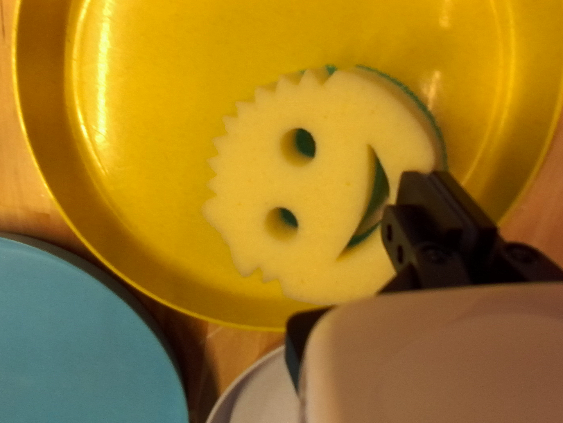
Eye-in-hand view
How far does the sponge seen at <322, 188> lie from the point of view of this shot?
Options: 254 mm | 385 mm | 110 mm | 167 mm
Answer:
167 mm
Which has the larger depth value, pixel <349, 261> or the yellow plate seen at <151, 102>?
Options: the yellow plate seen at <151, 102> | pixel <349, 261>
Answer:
the yellow plate seen at <151, 102>
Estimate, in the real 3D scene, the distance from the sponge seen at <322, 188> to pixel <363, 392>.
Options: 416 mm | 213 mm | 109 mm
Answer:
109 mm
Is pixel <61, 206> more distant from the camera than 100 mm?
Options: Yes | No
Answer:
Yes
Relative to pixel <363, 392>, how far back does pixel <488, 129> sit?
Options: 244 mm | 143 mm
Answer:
143 mm
